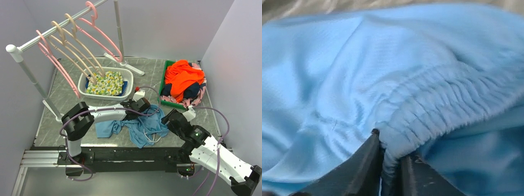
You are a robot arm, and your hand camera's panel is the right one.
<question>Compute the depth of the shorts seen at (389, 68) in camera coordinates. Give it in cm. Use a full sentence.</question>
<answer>The camera sees the shorts seen at (389, 68) at a depth of 15.9 cm.</answer>
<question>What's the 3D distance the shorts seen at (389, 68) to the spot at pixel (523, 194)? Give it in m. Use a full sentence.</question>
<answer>The Euclidean distance from the shorts seen at (389, 68) to the spot at pixel (523, 194) measures 0.100 m.</answer>
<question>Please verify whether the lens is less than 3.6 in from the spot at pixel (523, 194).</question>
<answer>no</answer>
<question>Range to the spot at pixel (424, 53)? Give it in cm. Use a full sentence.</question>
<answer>Measured from the camera, the spot at pixel (424, 53) is 15.4 cm away.</answer>
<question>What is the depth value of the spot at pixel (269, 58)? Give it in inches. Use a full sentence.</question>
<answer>The spot at pixel (269, 58) has a depth from the camera of 7.3 in.</answer>
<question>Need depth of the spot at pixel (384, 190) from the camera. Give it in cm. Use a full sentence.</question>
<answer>In camera coordinates, the spot at pixel (384, 190) has a depth of 12.3 cm.</answer>
